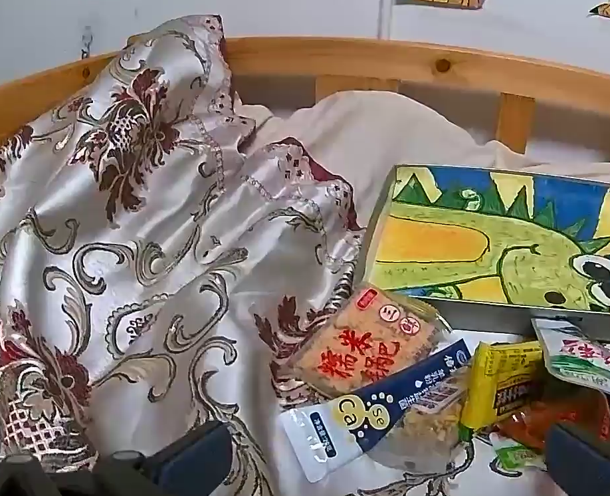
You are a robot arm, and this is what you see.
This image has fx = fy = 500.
Find the depth of the yellow bar seen at (503, 387). (in centimeters) Tell me briefly.
=> 27.3 cm from the camera.
Find the depth of the orange rice-cracker pack seen at (367, 346). (in centimeters) Tell me briefly.
=> 35.4 cm from the camera.
Find the depth of the point at (199, 407). (in centimeters) Tell me briefly.
=> 28.1 cm from the camera.
Find the depth of the blue-and-white packet seen at (380, 411). (in centimeters) Tell me briefly.
=> 29.9 cm from the camera.
Find the depth of the white-green pouch seen at (583, 361). (in centimeters) Tell me briefly.
=> 25.5 cm from the camera.
Find the depth of the crumpled floral cover seen at (88, 245). (in centimeters) Tell me briefly.
=> 40.5 cm from the camera.
How far is the point at (323, 196) from where the picture was taken, in centimeters? Tell me briefly.
=> The depth is 51.4 cm.
